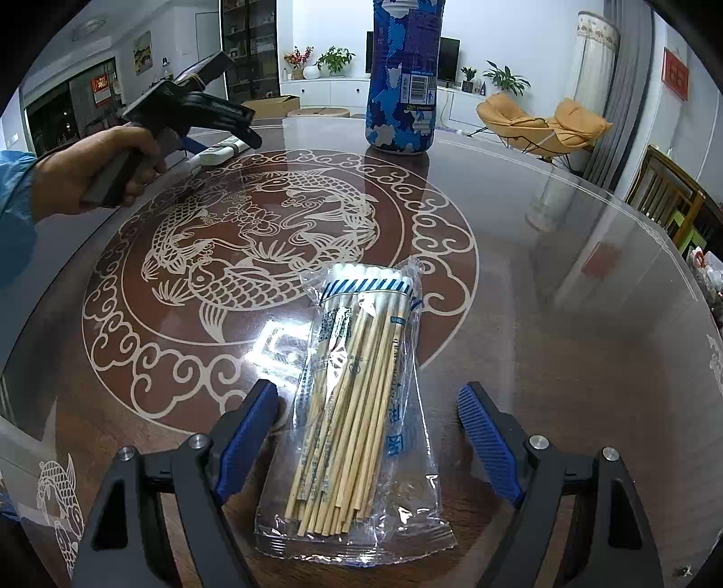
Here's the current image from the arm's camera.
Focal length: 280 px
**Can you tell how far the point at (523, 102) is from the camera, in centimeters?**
About 192.8 centimeters from the camera.

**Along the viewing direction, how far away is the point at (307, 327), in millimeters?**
Roughly 150 millimeters.

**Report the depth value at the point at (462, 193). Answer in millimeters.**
It's roughly 253 millimeters from the lens.

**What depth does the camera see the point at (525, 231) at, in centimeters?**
Estimated at 21.9 centimeters.

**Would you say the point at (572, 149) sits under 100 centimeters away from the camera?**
nope

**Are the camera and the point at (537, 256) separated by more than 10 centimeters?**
yep

